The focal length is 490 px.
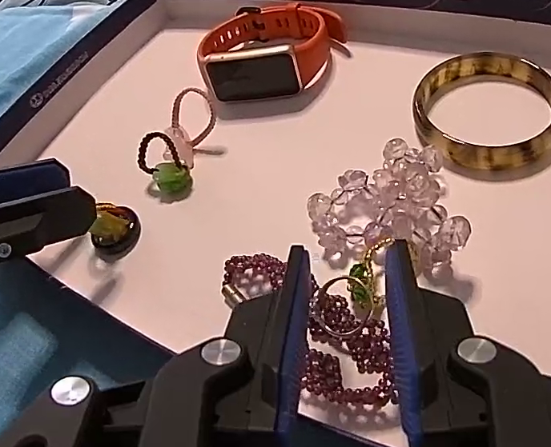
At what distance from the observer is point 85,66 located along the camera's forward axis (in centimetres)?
26.4

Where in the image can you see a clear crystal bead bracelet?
(389, 205)

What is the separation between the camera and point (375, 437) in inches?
4.96

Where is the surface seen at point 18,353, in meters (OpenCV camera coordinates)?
(-0.105, 0.056, 0.177)

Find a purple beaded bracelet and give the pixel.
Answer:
(342, 354)

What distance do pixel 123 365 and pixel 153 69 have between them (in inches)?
6.87

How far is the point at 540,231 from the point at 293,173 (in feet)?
0.311

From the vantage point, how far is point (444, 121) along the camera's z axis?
0.184 m

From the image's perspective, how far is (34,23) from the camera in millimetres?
384

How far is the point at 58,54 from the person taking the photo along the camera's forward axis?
0.311 meters

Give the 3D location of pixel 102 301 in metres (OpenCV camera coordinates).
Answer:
(-0.067, 0.032, 0.181)

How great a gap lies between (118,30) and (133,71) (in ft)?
0.097

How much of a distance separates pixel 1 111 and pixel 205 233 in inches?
8.40

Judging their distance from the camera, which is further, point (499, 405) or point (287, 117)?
point (287, 117)

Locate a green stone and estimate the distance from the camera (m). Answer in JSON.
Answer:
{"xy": [352, 289], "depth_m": 0.150}

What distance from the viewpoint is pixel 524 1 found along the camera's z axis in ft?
0.583

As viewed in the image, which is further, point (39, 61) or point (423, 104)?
point (39, 61)

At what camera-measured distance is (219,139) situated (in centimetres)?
21.7

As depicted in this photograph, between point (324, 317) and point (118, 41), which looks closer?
point (324, 317)

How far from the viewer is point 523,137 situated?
0.550 ft
